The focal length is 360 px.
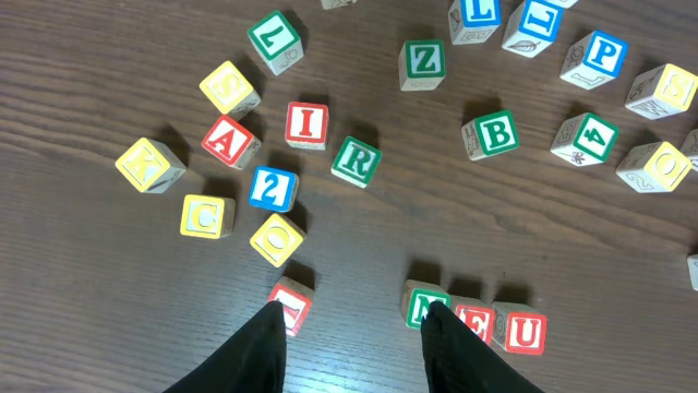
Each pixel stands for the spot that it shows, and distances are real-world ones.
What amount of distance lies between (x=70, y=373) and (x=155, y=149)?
198 mm

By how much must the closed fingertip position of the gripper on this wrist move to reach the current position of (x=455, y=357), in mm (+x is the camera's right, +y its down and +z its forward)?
(21, -3, -28)

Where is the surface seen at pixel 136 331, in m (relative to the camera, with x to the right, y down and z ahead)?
(-0.175, 0.109, 0.286)

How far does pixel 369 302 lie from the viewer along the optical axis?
293 mm

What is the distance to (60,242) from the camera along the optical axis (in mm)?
284

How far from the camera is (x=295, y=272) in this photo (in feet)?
0.956

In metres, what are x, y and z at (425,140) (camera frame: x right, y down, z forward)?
(0.062, -0.047, 0.297)

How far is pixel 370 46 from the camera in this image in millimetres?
297

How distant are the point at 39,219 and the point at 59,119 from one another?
3.27 inches

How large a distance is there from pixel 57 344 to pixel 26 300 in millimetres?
43

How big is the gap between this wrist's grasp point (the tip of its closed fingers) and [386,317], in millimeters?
211

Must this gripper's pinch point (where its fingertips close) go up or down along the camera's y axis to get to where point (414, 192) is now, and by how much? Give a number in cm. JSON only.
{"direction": "up", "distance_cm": 3.7}

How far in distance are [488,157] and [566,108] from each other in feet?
0.269

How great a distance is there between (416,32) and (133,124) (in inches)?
9.73

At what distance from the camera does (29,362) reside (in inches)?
11.10

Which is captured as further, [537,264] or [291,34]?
[537,264]

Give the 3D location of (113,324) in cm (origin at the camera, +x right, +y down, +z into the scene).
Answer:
(-19.3, 10.4, 28.5)

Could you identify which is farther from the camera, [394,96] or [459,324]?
[394,96]

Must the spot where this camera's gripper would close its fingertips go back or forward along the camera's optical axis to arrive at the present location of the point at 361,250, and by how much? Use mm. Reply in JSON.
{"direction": "forward", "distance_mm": 198}

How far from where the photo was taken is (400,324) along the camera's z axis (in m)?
0.294

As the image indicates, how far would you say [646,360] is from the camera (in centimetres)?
30.1

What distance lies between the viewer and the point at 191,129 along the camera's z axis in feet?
0.952

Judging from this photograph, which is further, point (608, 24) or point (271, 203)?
point (608, 24)

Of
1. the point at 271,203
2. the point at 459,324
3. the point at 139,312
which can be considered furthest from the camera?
the point at 139,312

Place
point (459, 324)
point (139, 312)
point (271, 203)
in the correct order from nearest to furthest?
1. point (459, 324)
2. point (271, 203)
3. point (139, 312)

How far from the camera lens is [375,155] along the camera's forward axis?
0.266m

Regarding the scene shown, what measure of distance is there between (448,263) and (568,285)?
0.347 ft
